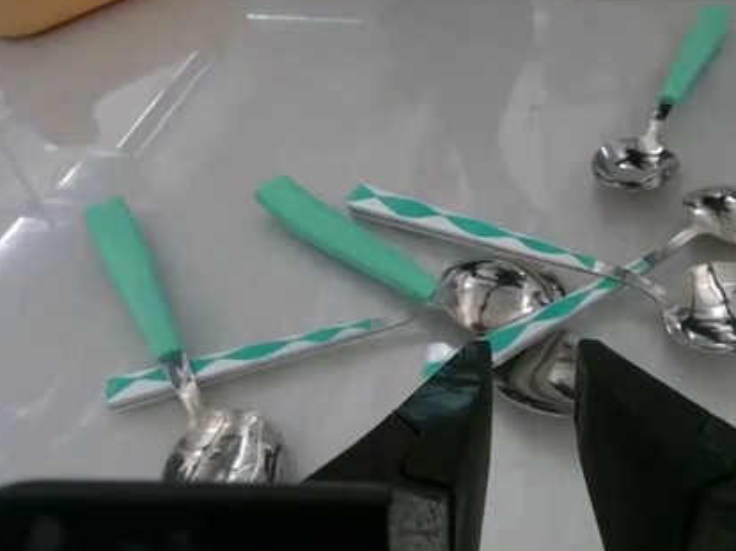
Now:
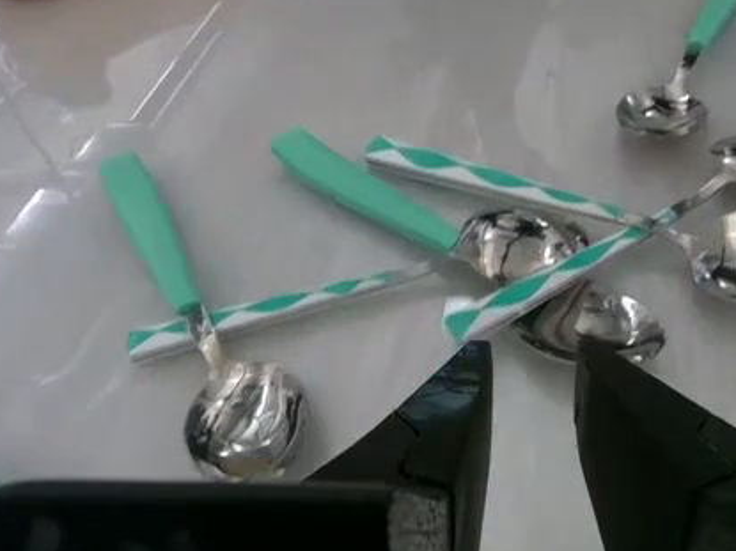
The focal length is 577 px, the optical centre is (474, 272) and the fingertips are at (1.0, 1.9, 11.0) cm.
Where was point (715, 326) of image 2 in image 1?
[686, 375]
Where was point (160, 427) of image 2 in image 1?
[139, 473]
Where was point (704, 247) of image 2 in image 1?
[675, 298]
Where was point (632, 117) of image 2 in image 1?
[606, 170]
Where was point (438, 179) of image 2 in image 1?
[419, 228]
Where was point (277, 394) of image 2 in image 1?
[256, 445]
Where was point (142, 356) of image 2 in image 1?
[121, 404]
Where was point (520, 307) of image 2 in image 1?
[497, 357]
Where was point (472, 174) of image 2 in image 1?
[452, 223]
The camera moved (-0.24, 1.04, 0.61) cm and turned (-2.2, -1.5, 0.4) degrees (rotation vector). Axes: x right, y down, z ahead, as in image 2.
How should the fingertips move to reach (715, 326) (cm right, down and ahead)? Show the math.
Same point in image 1: (686, 375)
Lens distortion: small
Without the rotation = (686, 375) rotated by (2.2, 1.5, -0.4) degrees = (703, 352)
Parallax in y = 352 - 326 = 26 px
Pixels from centre = 352 - 272 = 80 px
Depth = (focal length × move down - pixels from centre × move ahead) / parallax = (577 × 1.04 - 80 × 0.61) / 26 = (600.08 - 48.8) / 26 = 551.28 / 26 = 21.2 cm
Right of the camera = (x - centre x) × depth / focal length = (715 - 474) × 21.2 / 577 = 8.9 cm
Down from the camera = (y - centre y) × depth / focal length = (326 - 272) × 21.2 / 577 = 2.0 cm
Offset = (right, down, depth) - fingertips = (8.9, 2.0, 21.2) - (1.0, 1.9, 11.0) = (7.9, 0.1, 10.2) cm
Between the fingers? no
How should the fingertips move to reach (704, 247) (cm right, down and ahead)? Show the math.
Same point in image 1: (675, 298)
Lens distortion: small
Without the rotation = (675, 298) rotated by (2.2, 1.5, -0.4) degrees = (692, 275)
Parallax in y = 275 - 247 = 28 px
Pixels from centre = 275 - 272 = 3 px
Depth = (focal length × move down - pixels from centre × move ahead) / parallax = (577 × 1.04 - 3 × 0.61) / 28 = (600.08 - 1.83) / 28 = 598.25 / 28 = 21.4 cm
Right of the camera = (x - centre x) × depth / focal length = (704 - 474) × 21.4 / 577 = 8.5 cm
Down from the camera = (y - centre y) × depth / focal length = (247 - 272) × 21.4 / 577 = -0.9 cm
Offset = (right, down, depth) - fingertips = (8.5, -0.9, 21.4) - (1.0, 1.9, 11.0) = (7.5, -2.8, 10.4) cm
Between the fingers? no
